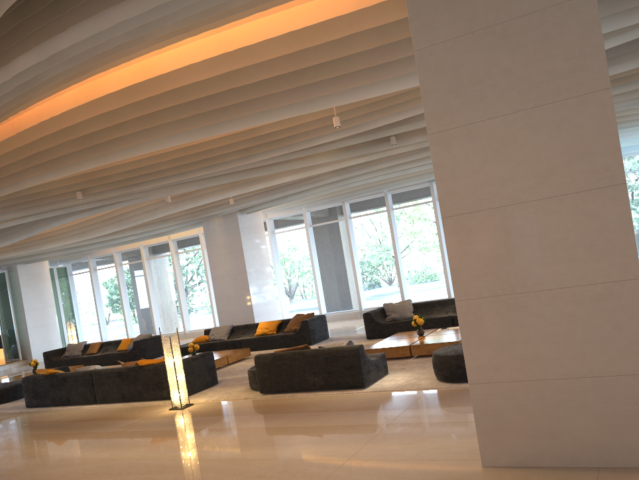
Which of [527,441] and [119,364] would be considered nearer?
[527,441]

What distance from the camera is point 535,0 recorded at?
4.00m

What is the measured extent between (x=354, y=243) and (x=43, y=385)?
9.69 meters

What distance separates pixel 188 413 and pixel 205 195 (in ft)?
20.1

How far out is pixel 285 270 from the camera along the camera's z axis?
18.9 metres

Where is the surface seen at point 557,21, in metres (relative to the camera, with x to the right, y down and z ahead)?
(1.59, -1.45, 3.94)

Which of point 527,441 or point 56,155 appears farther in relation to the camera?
point 56,155

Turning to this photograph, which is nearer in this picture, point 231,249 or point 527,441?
point 527,441

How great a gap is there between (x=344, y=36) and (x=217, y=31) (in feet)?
4.23

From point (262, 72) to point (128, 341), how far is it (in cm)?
1173

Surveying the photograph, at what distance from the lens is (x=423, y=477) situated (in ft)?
14.0

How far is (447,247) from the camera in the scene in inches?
171

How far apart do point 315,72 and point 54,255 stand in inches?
630

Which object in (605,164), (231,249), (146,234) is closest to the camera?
(605,164)

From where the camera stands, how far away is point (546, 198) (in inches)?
158

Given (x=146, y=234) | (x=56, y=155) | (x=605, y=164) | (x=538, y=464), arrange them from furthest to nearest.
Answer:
(x=146, y=234), (x=56, y=155), (x=538, y=464), (x=605, y=164)

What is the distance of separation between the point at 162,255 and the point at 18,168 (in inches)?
514

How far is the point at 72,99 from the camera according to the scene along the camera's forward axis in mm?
6884

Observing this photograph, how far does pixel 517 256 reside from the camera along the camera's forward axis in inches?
162

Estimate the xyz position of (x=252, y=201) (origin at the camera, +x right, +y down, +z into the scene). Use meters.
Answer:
(-1.64, -0.94, 14.64)

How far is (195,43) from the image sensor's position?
240 inches

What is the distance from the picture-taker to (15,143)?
25.6 feet

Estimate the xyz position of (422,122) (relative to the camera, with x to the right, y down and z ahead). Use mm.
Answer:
(1553, -1762, 8898)
